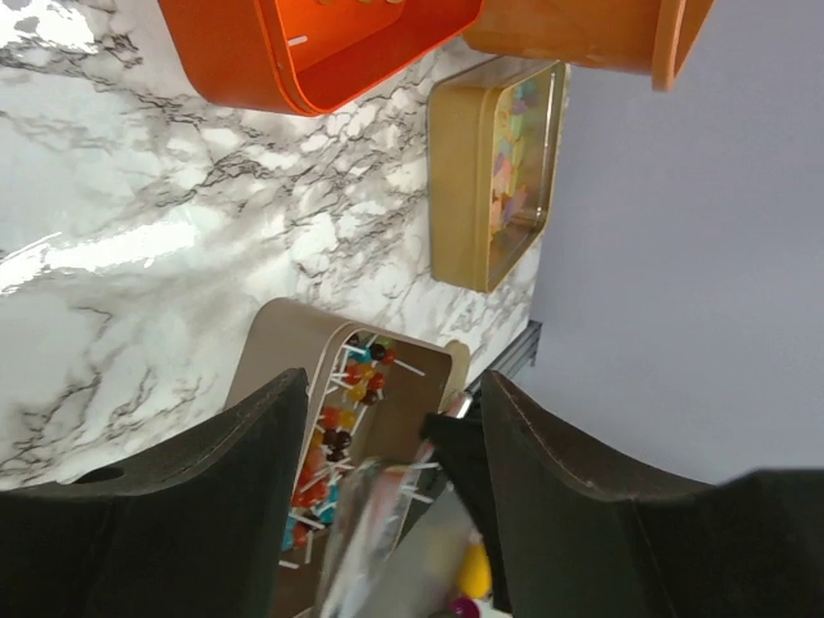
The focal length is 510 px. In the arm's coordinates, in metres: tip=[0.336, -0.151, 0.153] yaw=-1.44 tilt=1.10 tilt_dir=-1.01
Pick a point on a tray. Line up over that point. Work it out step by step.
Tray: at (276, 339)
Going straight down, the gripper lands at: (111, 285)
Error right in the picture ≈ 0.066 m
Error up in the picture ≈ -0.055 m
Picture right, in the arm's axes = (cos(yaw), sin(yaw)) = (cos(-1.44), sin(-1.44)) = (0.130, -0.991)
Picture up, in the arm's axes = (-sin(yaw), cos(yaw)) = (0.991, 0.130)
Move = error right × picture right + error up × picture up = 0.066 × (0.130, -0.991) + (-0.055) × (0.991, 0.130) = (-0.046, -0.073) m
Goal = tip + move = (0.336, -0.151) + (-0.046, -0.073) = (0.290, -0.224) m
Distance to move = √((-0.046)² + (-0.073)²) = 0.086 m
Lined up to begin with (within 0.02 m)? 0.086 ≥ 0.02, so no
